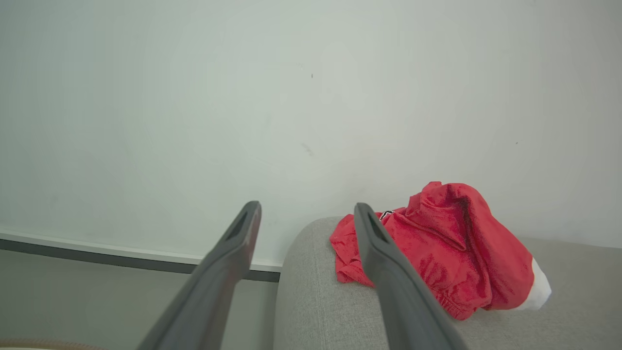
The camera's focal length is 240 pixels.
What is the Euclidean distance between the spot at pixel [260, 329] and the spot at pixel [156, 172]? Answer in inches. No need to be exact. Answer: 19
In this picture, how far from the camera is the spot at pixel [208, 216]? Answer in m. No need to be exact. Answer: 0.64
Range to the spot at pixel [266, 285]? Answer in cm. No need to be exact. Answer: 73
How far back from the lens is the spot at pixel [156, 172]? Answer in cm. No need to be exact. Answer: 58
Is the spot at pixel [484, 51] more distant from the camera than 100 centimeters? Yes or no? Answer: No.
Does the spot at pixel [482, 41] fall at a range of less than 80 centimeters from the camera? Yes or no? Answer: Yes.
